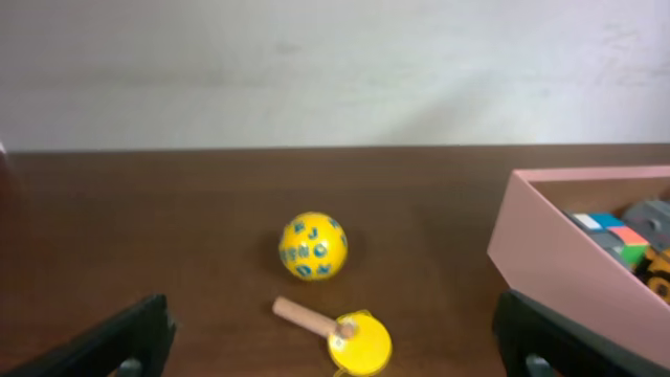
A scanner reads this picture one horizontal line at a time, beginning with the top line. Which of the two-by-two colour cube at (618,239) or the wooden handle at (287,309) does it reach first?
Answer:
The two-by-two colour cube.
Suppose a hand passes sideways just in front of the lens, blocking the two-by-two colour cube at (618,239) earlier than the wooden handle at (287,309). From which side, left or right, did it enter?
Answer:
Right.
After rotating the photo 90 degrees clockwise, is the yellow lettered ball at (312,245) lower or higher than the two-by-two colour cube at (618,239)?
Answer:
Higher.
